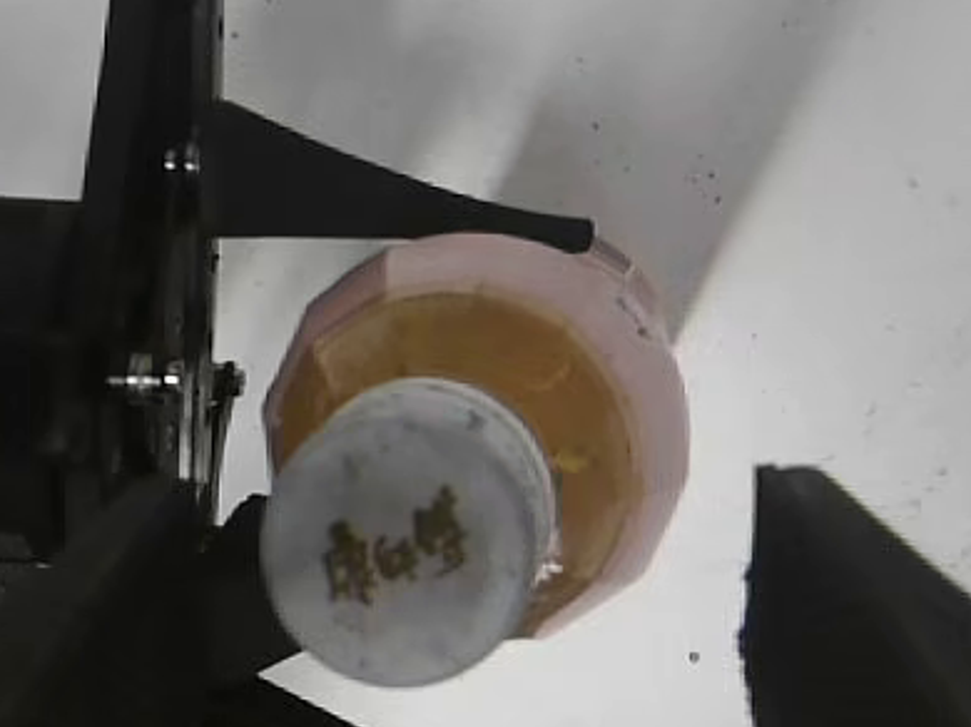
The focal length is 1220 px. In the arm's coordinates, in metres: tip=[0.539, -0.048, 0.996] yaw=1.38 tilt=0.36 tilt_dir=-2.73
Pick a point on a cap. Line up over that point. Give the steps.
Cap: pixel (412, 531)
Going straight down, the gripper lands at: (477, 563)
Offset right in the image ≈ -0.007 m
Offset up in the image ≈ 0.004 m
Image right, in the arm's axes = (cos(yaw), sin(yaw)) = (cos(1.38), sin(1.38)) = (0.190, 0.982)
Image up, in the arm's axes = (-sin(yaw), cos(yaw)) = (-0.982, 0.190)
Move = offset right · image right + offset up · image up = -0.007 · (0.190, 0.982) + 0.004 · (-0.982, 0.190) = (-0.005, -0.006) m
New position = tip + move = (0.539, -0.048) + (-0.005, -0.006) = (0.534, -0.054) m
Distance to move = √((-0.005)² + (-0.006)²) = 0.008 m
Lined up before the move (within 0.02 m)? 0.008 < 0.02, so yes
